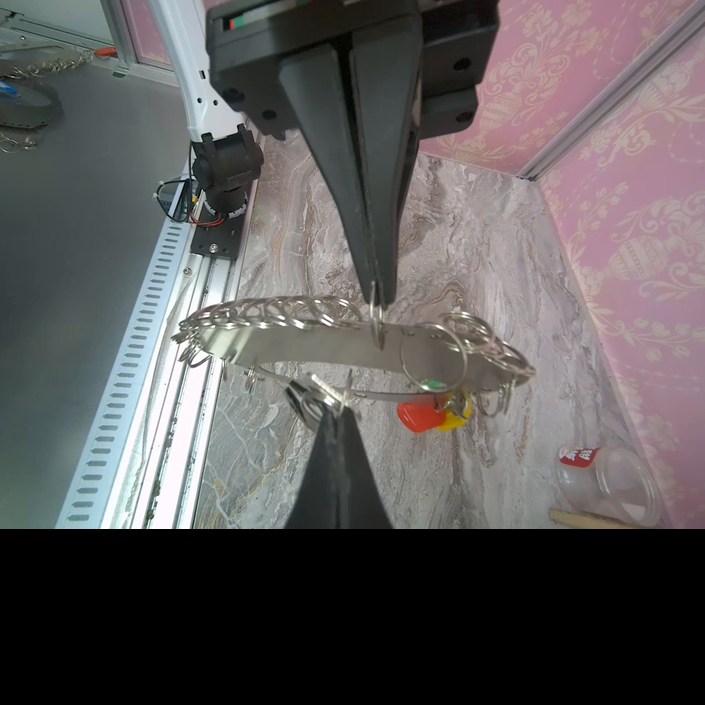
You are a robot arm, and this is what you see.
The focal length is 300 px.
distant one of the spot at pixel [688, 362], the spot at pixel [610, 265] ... the spot at pixel [610, 265]
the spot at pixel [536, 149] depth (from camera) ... 32 inches
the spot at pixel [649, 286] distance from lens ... 24 inches
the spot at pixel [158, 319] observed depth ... 16 inches
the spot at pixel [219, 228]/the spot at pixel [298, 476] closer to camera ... the spot at pixel [298, 476]
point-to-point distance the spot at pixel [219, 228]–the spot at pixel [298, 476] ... 18 inches
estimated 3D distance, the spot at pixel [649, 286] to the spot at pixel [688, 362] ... 5 inches
